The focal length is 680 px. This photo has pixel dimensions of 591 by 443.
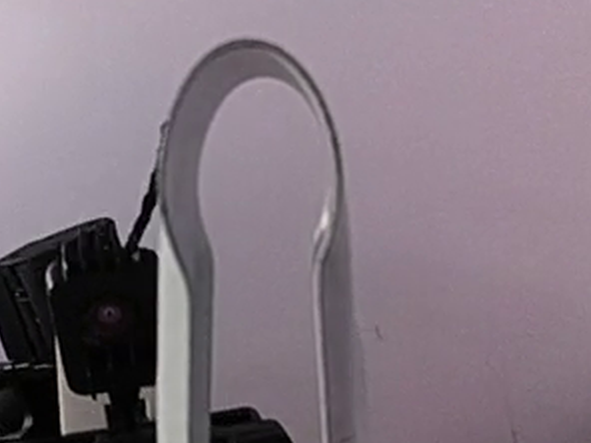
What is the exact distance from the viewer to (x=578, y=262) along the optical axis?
0.647 meters

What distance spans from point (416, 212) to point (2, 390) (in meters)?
0.414

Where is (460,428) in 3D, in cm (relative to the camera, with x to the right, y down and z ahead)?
(17.0, 20.7, 65.8)

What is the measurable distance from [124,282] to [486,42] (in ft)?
1.677

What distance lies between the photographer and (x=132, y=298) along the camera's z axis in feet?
0.667

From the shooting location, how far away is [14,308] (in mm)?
293

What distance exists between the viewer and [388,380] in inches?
25.46

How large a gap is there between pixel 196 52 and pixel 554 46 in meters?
0.340

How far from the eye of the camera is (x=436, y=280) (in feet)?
2.095

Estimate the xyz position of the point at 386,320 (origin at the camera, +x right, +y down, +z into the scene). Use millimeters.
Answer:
(87, 93, 640)

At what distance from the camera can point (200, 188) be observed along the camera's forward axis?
24.09 inches

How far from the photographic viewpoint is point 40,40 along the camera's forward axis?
1.919 feet

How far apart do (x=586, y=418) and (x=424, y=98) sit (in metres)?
0.378

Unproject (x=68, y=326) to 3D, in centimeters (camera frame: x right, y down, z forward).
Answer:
(-6.9, 3.1, 19.7)

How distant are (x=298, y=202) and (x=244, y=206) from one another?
0.161 feet

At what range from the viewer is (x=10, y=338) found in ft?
0.999

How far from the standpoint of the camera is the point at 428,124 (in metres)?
0.621

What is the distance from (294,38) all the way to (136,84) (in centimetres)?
14.7
